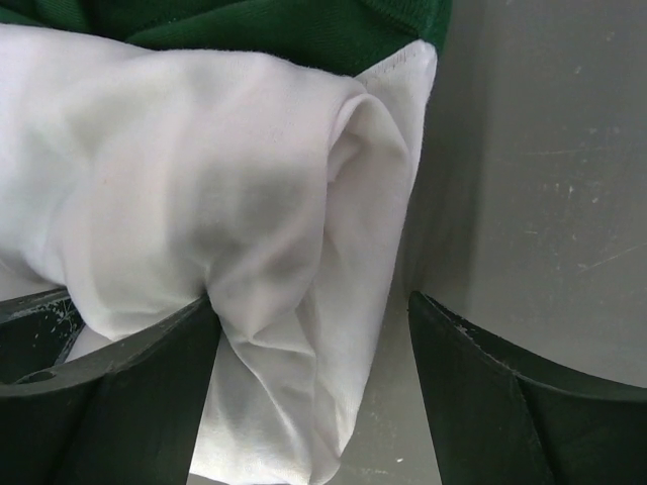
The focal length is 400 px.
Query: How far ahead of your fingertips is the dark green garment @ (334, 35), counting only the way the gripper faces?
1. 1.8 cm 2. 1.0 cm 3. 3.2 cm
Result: 3
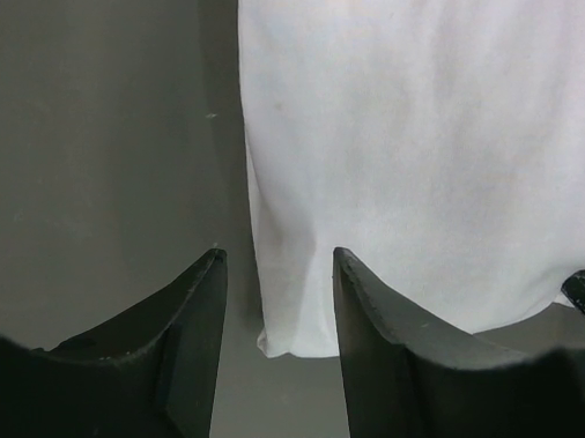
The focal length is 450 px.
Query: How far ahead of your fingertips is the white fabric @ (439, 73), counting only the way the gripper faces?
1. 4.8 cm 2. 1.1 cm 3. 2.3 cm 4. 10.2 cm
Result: 1
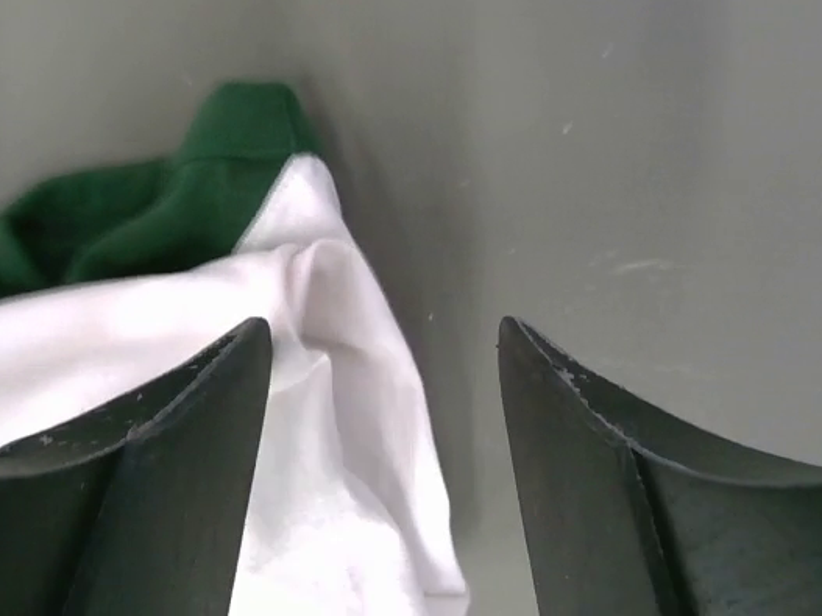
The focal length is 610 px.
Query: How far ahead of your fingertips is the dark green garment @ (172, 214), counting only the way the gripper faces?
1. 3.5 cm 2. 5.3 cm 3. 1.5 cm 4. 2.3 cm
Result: 2
